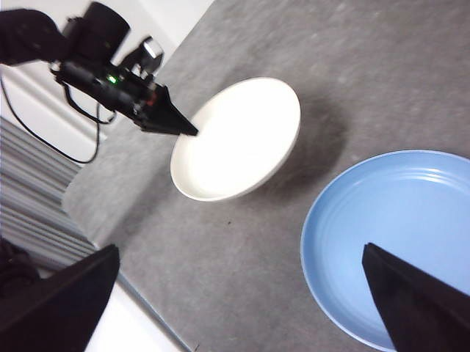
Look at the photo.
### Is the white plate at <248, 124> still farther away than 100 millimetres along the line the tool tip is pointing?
Yes

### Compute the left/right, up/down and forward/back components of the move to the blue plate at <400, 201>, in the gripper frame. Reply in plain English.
The TCP reaches the blue plate at <400, 201> after a tool-frame translation of 164 millimetres to the right, 77 millimetres down and 205 millimetres forward.

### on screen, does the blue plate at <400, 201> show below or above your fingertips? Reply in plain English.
The blue plate at <400, 201> appears above the fingertips in the image.

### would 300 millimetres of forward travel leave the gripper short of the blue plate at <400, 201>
No

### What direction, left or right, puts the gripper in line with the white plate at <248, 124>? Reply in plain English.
To center on the white plate at <248, 124>, the arm must translate right.

